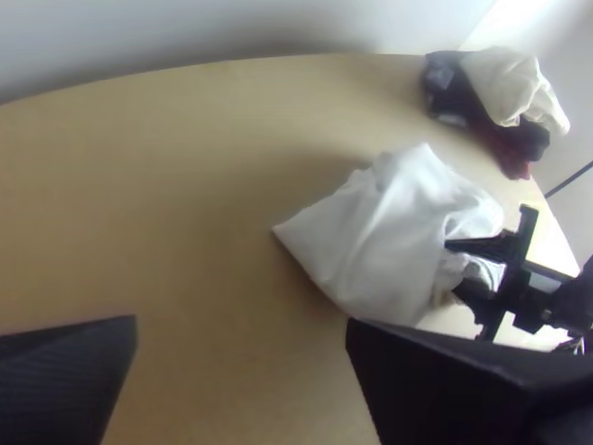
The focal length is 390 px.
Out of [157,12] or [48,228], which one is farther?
[157,12]

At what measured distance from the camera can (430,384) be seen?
0.237 ft

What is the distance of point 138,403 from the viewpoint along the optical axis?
30.2 cm

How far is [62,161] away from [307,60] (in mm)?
421

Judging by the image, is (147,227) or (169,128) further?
(169,128)

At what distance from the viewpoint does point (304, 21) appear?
70.5 cm

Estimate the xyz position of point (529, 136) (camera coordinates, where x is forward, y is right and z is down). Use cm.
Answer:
(64.0, 45.6, -16.4)

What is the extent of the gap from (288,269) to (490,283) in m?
0.229

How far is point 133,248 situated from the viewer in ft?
1.193

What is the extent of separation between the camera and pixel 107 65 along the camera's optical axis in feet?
1.809

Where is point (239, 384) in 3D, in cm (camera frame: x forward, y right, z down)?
(34.8, -5.1, 15.6)

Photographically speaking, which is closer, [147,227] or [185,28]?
[147,227]

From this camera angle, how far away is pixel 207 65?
0.519 metres

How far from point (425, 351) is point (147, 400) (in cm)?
31.2

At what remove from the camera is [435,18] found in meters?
0.886

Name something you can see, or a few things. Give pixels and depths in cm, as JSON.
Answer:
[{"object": "t-shirt", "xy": [375, 238], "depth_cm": 41.1}]

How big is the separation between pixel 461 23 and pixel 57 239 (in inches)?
44.51

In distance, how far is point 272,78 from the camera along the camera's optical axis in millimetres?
556
